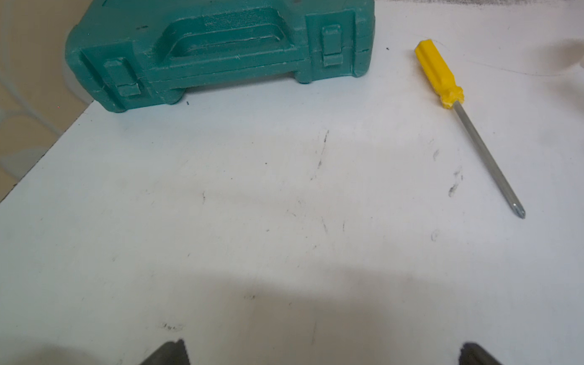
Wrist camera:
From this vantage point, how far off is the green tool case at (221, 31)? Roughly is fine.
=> It's 10 in away.
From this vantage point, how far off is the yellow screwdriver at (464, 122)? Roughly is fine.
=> It's 8 in away.
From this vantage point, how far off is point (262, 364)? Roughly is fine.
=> It's 5 in away.
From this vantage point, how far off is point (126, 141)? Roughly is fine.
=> It's 10 in away.
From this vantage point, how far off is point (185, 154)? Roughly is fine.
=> It's 9 in away.
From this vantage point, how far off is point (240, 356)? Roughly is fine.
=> It's 5 in away.
